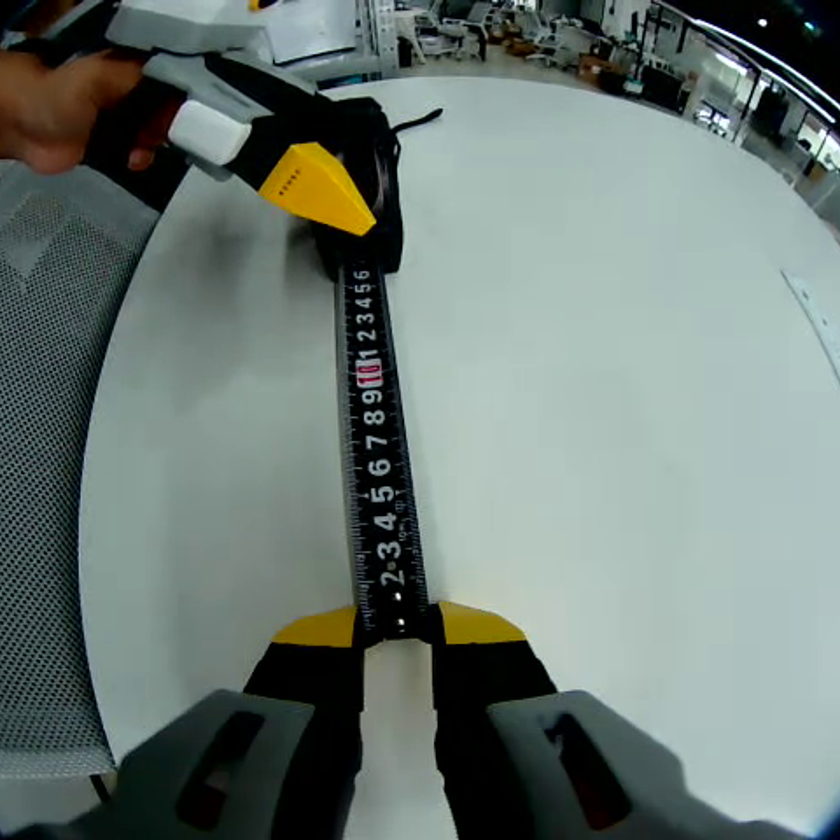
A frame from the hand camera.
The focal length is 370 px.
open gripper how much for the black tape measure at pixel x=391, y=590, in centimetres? 2.2
